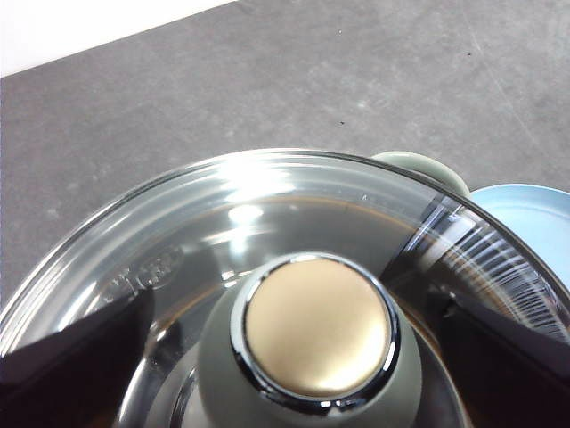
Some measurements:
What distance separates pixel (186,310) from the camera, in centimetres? 19.5 cm
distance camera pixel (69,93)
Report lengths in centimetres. 47.1 cm
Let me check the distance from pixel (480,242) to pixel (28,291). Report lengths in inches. 8.3 in
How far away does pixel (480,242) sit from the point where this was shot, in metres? 0.200 m
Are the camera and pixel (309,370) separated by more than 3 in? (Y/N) Y
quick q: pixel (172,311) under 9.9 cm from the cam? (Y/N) N
